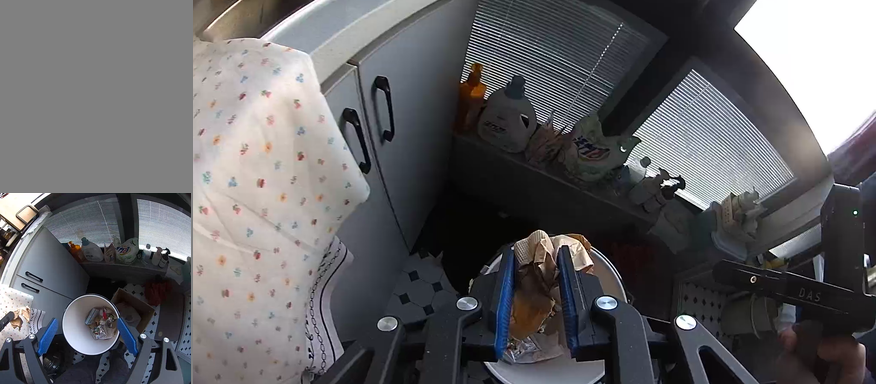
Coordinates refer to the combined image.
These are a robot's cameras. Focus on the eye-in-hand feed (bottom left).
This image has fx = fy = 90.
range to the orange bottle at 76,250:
69 cm
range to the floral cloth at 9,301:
25 cm
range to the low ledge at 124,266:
71 cm
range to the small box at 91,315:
51 cm
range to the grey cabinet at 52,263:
51 cm
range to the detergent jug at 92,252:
67 cm
